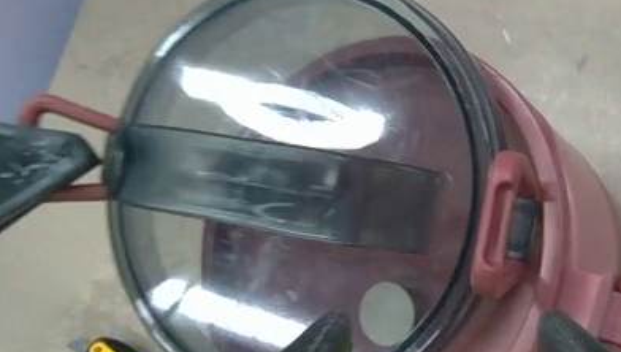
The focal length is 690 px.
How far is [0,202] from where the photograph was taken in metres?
0.26

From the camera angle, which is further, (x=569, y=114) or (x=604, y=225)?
(x=569, y=114)

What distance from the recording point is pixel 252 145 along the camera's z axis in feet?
0.65

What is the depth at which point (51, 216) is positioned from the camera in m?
0.63

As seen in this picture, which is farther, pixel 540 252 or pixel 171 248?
pixel 171 248

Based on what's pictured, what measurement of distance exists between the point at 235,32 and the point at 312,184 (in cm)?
7.5

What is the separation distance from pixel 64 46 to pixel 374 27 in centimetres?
54.5

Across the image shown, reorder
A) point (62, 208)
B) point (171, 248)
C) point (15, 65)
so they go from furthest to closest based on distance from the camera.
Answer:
point (15, 65) → point (62, 208) → point (171, 248)

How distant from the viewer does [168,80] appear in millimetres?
248

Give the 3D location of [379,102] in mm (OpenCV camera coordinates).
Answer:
(22, -22, 212)

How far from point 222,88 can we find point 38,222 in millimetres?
452

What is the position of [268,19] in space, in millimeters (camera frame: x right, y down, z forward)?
(-12, -51, 236)

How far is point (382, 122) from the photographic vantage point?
0.688 feet

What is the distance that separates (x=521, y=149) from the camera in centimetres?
20.8

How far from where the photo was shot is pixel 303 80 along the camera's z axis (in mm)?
227

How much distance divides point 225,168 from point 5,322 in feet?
1.66

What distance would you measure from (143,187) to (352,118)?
0.07 meters

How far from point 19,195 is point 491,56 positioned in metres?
0.27

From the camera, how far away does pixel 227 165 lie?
201mm

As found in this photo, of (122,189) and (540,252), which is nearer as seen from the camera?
(540,252)

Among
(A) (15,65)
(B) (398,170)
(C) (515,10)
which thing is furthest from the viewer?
(A) (15,65)

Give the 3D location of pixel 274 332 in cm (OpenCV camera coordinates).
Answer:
(-1.1, 5.1, 22.8)

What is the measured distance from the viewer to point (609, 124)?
14.11 inches
